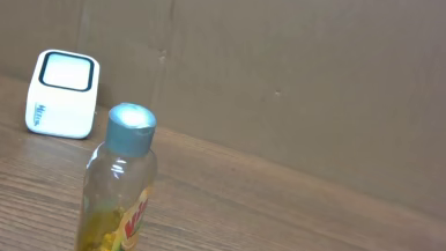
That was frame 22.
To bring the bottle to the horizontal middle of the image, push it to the right.
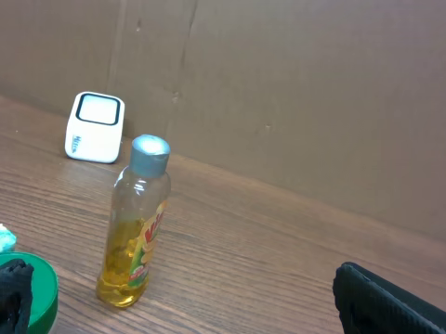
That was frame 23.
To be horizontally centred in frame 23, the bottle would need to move right.
